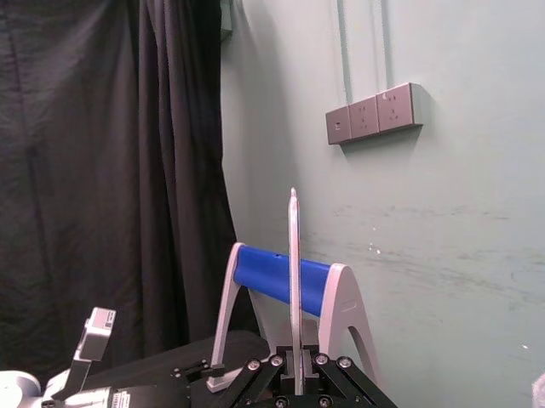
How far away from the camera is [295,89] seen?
104.5 cm

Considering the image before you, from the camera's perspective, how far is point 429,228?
28.39 inches

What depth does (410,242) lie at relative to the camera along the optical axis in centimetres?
76.5

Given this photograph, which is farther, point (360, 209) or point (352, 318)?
point (360, 209)

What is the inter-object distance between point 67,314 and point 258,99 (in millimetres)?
1023

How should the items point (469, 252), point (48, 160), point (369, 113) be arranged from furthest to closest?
point (48, 160)
point (369, 113)
point (469, 252)

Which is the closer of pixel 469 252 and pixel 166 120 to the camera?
pixel 469 252

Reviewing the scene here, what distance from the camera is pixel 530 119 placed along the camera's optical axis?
21.64 inches

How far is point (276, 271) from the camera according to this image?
53.3 centimetres

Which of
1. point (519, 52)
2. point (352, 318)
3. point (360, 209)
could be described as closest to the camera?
point (352, 318)

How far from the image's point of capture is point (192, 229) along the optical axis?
39.67 inches

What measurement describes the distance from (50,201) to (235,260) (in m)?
0.88

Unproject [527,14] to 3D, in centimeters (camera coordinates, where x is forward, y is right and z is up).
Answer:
(54.1, 40.9, 31.8)

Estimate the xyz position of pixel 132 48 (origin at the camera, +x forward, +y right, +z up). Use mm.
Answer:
(1183, -510, 573)

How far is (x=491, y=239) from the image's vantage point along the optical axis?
0.62m

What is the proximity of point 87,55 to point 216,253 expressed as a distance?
2.743 ft

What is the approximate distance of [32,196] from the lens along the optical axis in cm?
114.1

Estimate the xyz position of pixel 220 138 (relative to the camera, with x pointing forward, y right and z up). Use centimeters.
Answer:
(118.3, -19.4, 24.9)

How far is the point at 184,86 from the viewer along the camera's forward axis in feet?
3.45

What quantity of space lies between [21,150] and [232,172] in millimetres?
755

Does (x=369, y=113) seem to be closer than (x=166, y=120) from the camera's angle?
Yes

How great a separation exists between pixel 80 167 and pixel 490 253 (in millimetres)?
1240

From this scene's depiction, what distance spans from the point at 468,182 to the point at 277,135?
2.175ft
